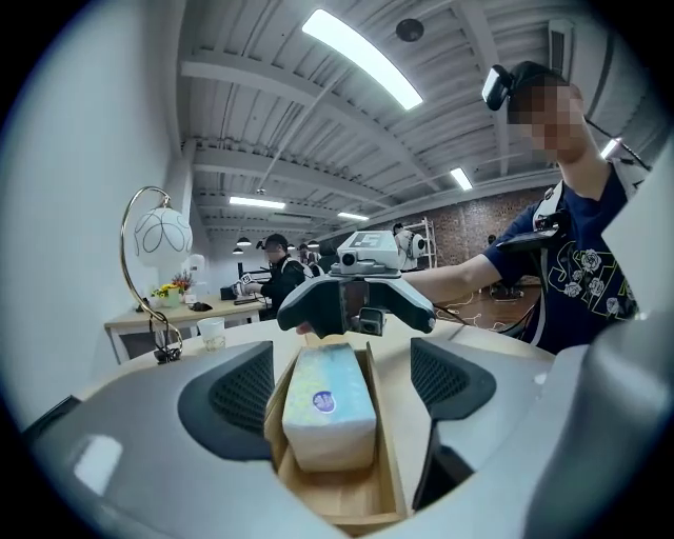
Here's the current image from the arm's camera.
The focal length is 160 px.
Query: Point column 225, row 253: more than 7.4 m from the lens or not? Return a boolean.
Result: False
